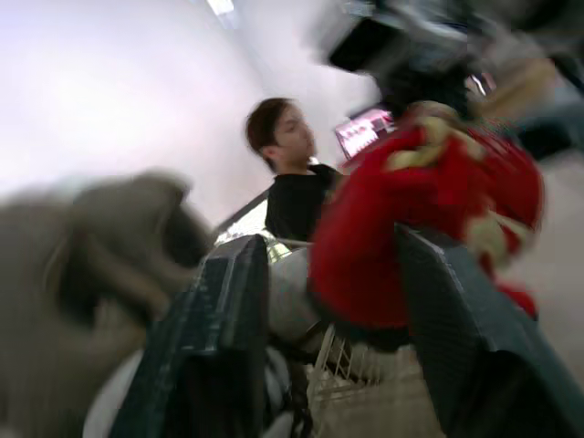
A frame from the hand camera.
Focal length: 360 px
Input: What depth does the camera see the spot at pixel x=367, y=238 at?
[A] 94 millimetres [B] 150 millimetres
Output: [A]
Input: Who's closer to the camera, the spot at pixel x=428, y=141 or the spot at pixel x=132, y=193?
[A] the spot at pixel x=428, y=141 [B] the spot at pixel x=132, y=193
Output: [A]
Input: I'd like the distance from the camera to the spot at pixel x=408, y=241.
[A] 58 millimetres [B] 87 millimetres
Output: [B]
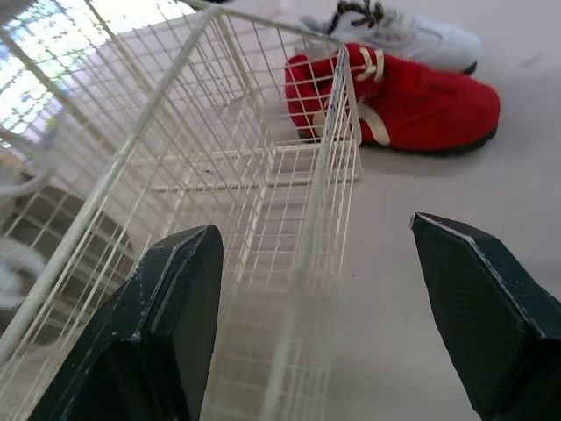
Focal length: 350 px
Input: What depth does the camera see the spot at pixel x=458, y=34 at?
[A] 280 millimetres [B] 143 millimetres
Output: [A]
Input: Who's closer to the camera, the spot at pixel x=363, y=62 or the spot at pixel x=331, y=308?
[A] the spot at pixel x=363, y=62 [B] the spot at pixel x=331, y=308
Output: [B]
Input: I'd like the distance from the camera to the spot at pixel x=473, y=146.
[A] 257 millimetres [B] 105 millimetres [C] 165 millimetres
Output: [A]
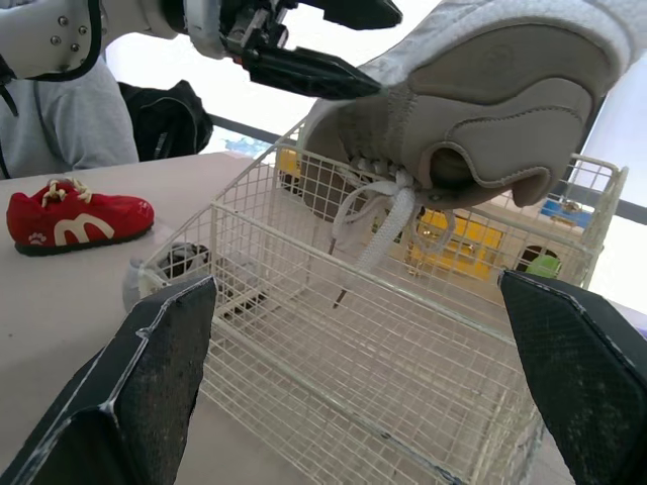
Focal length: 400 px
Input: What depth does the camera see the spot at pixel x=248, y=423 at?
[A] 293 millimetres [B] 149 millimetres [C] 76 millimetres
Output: [A]
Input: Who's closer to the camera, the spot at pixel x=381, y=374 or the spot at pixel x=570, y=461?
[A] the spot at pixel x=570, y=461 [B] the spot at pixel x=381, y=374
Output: [A]
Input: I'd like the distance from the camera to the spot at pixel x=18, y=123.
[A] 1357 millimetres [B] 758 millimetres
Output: [B]
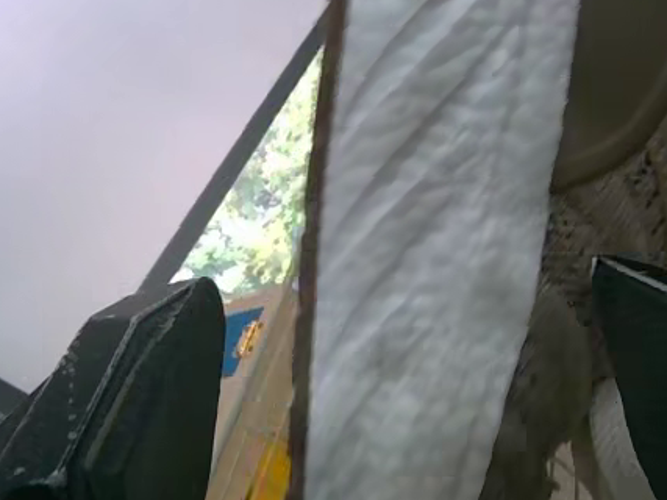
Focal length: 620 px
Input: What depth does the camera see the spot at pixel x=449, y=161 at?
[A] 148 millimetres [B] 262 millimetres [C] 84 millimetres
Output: [C]
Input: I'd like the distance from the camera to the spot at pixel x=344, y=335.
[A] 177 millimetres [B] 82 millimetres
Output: [B]
